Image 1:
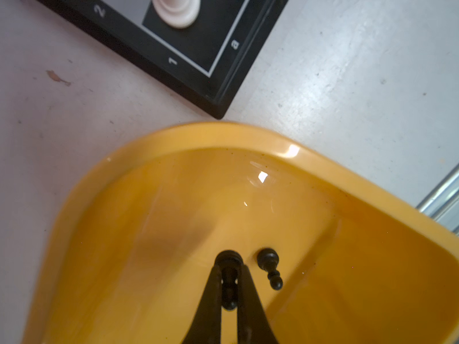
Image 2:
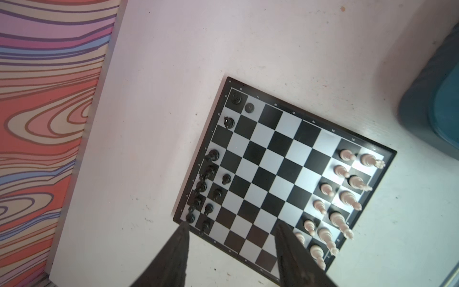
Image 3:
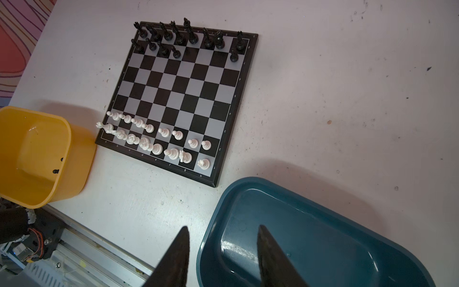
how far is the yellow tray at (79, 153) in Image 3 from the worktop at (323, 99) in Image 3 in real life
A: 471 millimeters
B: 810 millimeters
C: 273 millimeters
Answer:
A
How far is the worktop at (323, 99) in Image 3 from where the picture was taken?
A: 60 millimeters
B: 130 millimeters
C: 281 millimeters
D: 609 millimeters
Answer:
C
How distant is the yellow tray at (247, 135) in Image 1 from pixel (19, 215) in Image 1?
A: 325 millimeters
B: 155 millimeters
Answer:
B
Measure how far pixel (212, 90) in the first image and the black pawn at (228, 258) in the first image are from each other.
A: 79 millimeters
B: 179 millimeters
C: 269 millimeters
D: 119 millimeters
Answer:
A
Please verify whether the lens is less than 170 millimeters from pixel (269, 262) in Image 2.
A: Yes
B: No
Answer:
B
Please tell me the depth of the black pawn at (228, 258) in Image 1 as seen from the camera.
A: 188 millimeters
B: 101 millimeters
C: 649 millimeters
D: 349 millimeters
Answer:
B
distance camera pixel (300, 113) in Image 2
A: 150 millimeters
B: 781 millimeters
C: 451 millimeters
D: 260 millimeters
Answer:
D
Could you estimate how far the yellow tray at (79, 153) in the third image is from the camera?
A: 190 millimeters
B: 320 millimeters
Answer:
B
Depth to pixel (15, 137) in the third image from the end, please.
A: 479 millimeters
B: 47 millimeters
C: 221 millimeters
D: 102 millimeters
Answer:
D
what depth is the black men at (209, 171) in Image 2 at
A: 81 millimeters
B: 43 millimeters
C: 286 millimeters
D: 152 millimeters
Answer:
C
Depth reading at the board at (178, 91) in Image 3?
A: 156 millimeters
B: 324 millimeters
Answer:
B
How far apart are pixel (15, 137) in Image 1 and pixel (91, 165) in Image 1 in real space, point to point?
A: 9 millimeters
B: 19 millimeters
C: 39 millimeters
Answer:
C
